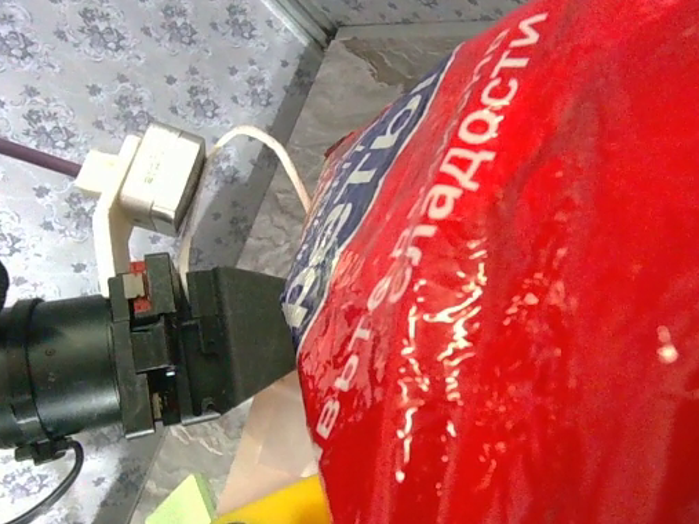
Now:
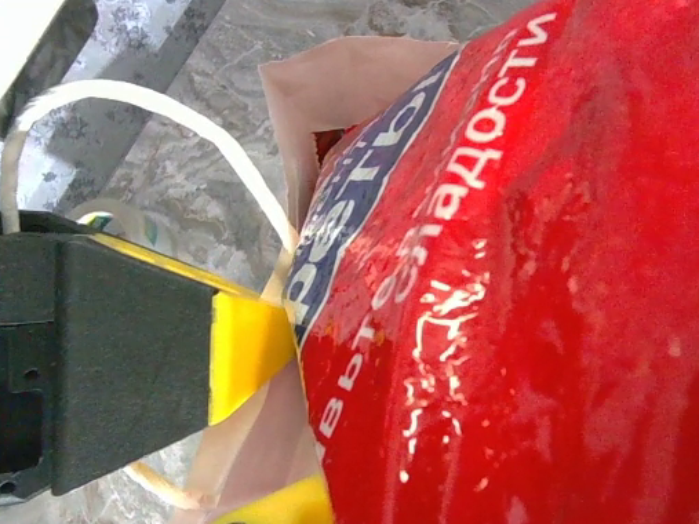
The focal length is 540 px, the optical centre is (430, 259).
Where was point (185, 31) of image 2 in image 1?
[266, 159]
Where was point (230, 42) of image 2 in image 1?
[302, 160]
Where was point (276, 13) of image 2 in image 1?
[334, 129]
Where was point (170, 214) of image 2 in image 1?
hidden
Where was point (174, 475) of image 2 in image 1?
out of view
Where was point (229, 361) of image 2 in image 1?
hidden
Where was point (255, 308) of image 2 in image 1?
hidden
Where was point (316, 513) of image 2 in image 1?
on the gripper
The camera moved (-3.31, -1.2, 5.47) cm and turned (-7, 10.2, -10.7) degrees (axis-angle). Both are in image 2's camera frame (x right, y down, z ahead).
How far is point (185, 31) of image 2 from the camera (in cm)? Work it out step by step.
In image 1: (266, 159)
Lens distortion: small
Without the rotation = (266, 159) rotated by (7, -10.2, 10.7) degrees = (177, 37)
Parallax in x = 177 − 185 = -8 px, too small to triangulate
Estimated depth ≈ 62.2 cm
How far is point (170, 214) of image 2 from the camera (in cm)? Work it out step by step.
In image 1: hidden, so can't triangulate
Estimated depth ≈ 51.7 cm
